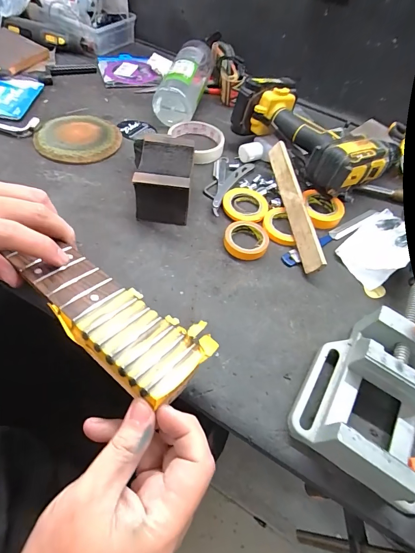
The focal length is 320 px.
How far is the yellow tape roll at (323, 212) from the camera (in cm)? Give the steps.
Opposite edges: (307, 209), (345, 209)
Real size across the view ≈ 5.1 cm
Size in pixels = 345 - 307 = 38 px
Distance from the camera = focal length * real size / size in pixels = 320 * 5.1 / 38 = 42.9 cm
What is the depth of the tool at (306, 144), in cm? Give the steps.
Opposite edges: (239, 89), (402, 165)
Real size across the view ≈ 25.6 cm
Size in pixels = sqrt((402 - 239)^2 + (165 - 89)^2) = 180 px
Distance from the camera = focal length * real size / size in pixels = 320 * 25.6 / 180 = 45.5 cm
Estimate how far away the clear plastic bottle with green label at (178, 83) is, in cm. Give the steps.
Opposite edges: (202, 41), (165, 126)
Real size across the view ≈ 15.6 cm
Size in pixels = sqrt((202 - 165)^2 + (126 - 41)^2) = 93 px
Distance from the camera = focal length * real size / size in pixels = 320 * 15.6 / 93 = 53.7 cm
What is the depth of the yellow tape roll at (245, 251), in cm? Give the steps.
Opposite edges: (223, 241), (269, 241)
Real size across the view ≈ 5.5 cm
Size in pixels = 269 - 223 = 46 px
Distance from the camera = focal length * real size / size in pixels = 320 * 5.5 / 46 = 38.3 cm
